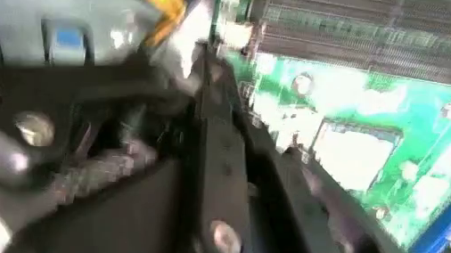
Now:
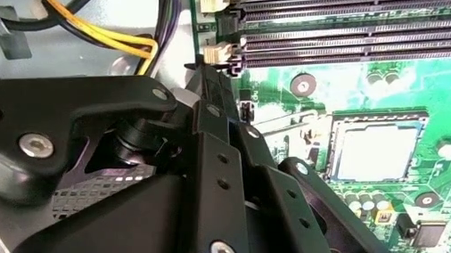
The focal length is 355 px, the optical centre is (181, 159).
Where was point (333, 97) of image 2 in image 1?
[328, 100]
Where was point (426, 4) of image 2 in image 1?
[433, 32]
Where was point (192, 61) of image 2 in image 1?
[206, 37]
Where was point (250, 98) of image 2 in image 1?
[252, 85]
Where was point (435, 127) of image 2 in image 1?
[405, 149]
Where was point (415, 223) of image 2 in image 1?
hidden
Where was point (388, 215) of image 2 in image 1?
hidden
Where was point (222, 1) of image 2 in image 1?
out of view
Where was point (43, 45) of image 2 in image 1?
out of view
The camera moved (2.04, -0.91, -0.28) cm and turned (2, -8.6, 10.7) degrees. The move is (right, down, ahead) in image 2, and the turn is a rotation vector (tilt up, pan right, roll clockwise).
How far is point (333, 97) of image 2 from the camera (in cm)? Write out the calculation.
In image 1: (328, 100)
Lens distortion: small
Corrected for the turn = (328, 100) rotated by (-2, 8.6, -10.7) degrees = (380, 75)
Disparity in x = 380 - 333 = 47 px
Pixels from centre = 380 - 181 = 199 px
Depth = (focal length · move right - pixels from centre · move ahead) / disparity = (355 · 2.04 - 199 · (-0.28)) / 47 = (724.2 - (-55.72)) / 47 = 779.92 / 47 = 16.6 cm
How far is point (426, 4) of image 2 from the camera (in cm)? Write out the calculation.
In image 1: (433, 32)
Lens distortion: small
Corrected for the turn = (433, 32) rotated by (-2, 8.6, -10.7) degrees = (486, -23)
Disparity in x = 486 - 426 = 60 px
Pixels from centre = 486 - 181 = 305 px
Depth = (focal length · move right - pixels from centre · move ahead) / disparity = (355 · 2.04 - 305 · (-0.28)) / 60 = (724.2 - (-85.4)) / 60 = 809.6 / 60 = 13.5 cm
